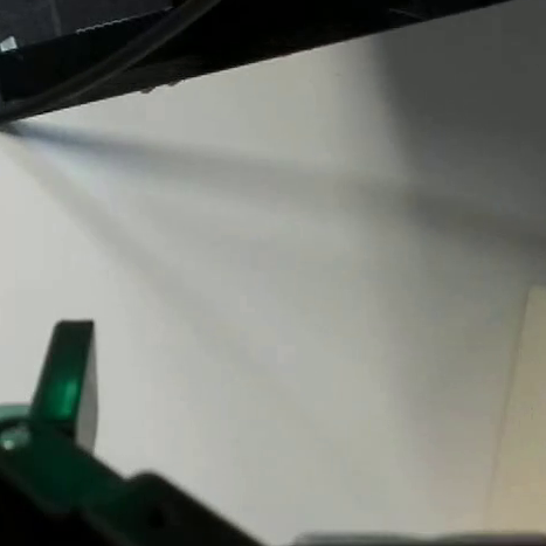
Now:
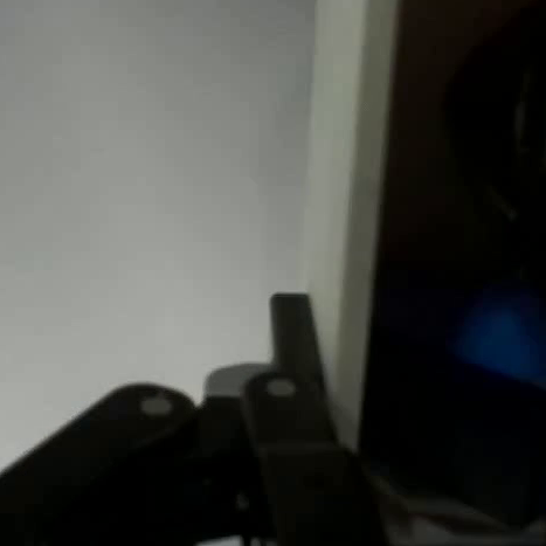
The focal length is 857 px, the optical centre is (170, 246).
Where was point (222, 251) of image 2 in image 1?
out of view
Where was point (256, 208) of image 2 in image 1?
out of view
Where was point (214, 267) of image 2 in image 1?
out of view
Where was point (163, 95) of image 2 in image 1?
out of view
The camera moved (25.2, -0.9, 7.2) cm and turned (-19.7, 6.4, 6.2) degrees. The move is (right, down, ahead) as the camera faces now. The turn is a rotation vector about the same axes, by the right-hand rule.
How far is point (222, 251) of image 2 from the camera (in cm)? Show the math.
Same point in image 1: out of view, so can't triangulate
Depth by eye: about 32.2 cm
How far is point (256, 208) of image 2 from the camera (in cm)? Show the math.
Same point in image 1: out of view, so can't triangulate
Depth by eye: about 31.6 cm
